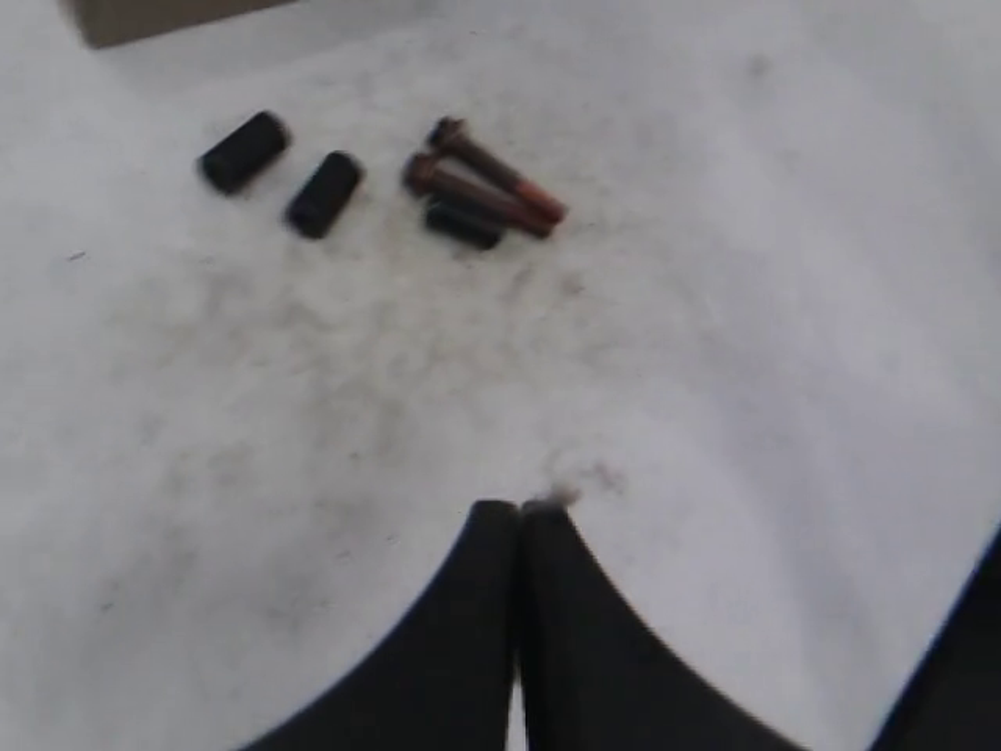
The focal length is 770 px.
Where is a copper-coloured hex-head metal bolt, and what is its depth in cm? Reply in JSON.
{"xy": [449, 136], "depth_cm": 35.3}
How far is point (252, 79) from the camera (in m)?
0.340
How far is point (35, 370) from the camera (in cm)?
26.0
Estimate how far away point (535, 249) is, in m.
0.362
